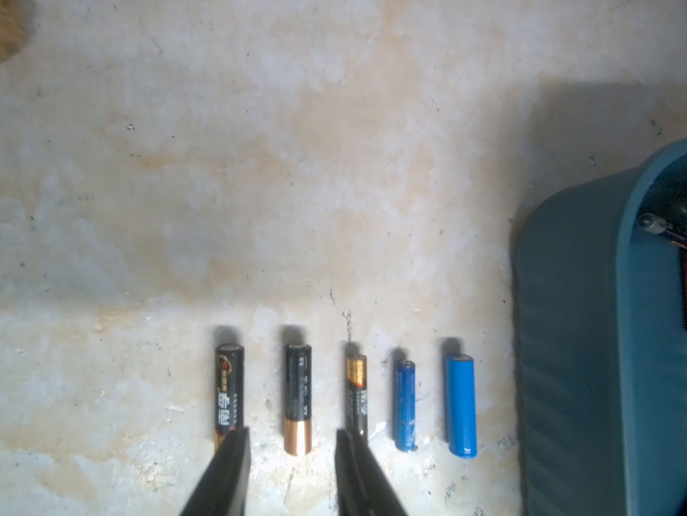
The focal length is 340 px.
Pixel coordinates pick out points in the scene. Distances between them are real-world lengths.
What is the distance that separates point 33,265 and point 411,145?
0.20m

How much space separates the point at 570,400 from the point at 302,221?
5.80 inches

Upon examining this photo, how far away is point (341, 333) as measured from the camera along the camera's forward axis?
0.592ft

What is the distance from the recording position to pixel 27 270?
0.14 m

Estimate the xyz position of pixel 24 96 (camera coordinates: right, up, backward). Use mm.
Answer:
(-146, 69, -137)

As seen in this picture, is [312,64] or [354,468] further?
[312,64]

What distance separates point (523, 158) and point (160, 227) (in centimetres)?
20.5

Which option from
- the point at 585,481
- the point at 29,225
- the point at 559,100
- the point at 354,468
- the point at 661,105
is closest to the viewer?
the point at 354,468

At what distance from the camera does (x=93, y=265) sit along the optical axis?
146 mm

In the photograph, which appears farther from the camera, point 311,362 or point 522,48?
point 522,48

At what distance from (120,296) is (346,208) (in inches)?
4.67

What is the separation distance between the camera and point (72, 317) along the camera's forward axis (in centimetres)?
14.3

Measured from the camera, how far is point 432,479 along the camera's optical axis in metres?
0.20

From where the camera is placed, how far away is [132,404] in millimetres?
151

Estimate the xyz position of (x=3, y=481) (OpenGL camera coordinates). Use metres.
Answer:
(-0.153, -0.094, -0.135)

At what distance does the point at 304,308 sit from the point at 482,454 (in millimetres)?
130

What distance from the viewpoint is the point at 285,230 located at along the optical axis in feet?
0.56

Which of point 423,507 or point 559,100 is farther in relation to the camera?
point 559,100

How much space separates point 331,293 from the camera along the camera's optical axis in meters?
0.18

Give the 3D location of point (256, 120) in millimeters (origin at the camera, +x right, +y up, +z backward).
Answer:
(-45, 66, -167)

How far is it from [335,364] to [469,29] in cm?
19.2

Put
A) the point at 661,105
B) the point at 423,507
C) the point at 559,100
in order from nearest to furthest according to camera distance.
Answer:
the point at 423,507 < the point at 559,100 < the point at 661,105

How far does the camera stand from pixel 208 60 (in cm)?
16.0
